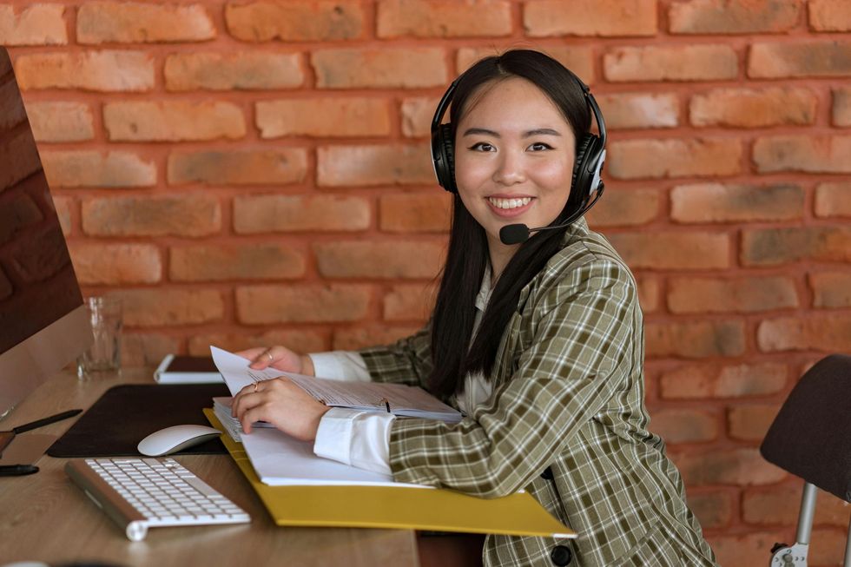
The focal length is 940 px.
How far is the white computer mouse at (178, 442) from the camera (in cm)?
115.5
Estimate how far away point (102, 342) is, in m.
1.63
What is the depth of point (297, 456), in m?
1.03
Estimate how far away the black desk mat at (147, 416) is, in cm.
133.1
